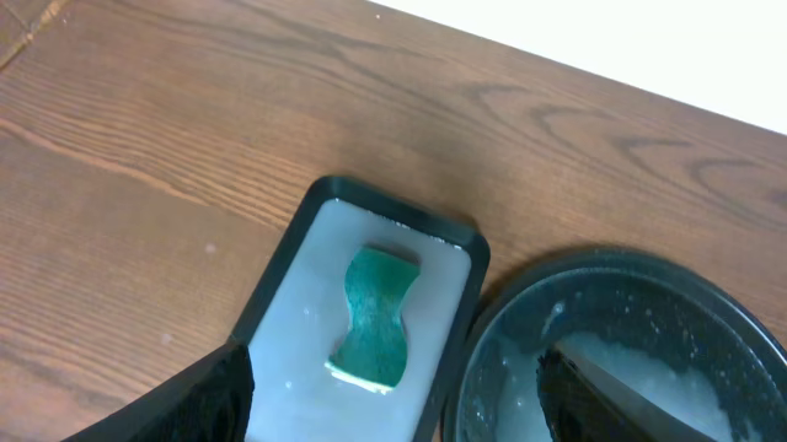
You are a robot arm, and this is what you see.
- How much space is there between your fingertips and the green sponge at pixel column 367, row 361?
a) 18.0 cm
b) 39.1 cm
c) 26.5 cm
- c) 26.5 cm
